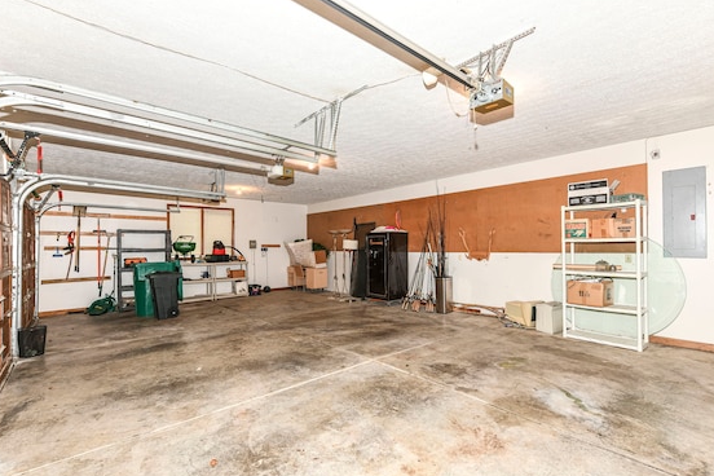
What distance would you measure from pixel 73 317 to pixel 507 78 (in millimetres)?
7885

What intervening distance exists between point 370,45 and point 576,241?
12.9 ft

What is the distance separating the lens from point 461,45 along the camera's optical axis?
2.28m

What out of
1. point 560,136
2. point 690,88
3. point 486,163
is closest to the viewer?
point 690,88

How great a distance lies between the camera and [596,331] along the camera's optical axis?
479cm

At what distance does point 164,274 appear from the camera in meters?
6.02

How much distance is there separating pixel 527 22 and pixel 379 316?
16.1 ft

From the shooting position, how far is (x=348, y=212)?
9118 millimetres

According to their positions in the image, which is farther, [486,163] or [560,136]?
[486,163]

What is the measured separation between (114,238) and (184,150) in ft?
14.7

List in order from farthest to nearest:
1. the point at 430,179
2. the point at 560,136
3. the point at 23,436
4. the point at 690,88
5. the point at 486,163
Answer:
the point at 430,179, the point at 486,163, the point at 560,136, the point at 690,88, the point at 23,436

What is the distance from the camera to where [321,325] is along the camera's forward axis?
5361mm

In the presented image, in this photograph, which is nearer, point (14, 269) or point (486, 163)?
point (14, 269)

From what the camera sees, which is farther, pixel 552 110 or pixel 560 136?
pixel 560 136

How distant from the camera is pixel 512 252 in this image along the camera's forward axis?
5.79 m

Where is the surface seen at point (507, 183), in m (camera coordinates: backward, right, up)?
(-5.84, 2.61, 0.96)

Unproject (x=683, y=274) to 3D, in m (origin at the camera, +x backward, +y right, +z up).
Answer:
(-4.18, 4.00, -0.45)

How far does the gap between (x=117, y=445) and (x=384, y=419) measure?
5.66 ft

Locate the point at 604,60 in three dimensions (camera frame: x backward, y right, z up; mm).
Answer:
(-2488, 1839, 1324)

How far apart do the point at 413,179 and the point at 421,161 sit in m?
1.45

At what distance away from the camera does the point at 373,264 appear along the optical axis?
24.8 ft

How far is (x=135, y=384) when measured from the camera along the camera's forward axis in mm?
3051

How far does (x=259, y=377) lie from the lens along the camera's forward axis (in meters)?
3.20
